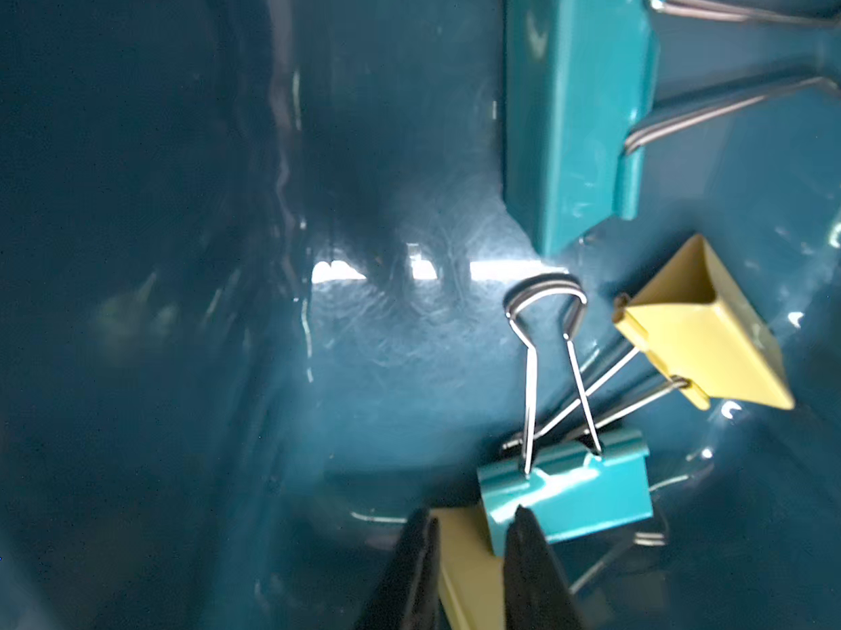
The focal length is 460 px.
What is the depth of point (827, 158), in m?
0.099
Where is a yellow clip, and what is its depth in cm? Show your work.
Location: (692, 323)
Opposite edges: (678, 375), (755, 312)
Size in pixels = √((755 - 678)² + (375 - 312)²) = 99 px
Real size ≈ 2.5 cm
Distance = focal length · real size / size in pixels = 460 · 2.5 / 99 = 11.6 cm
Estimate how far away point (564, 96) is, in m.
0.074
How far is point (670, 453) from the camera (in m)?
0.150
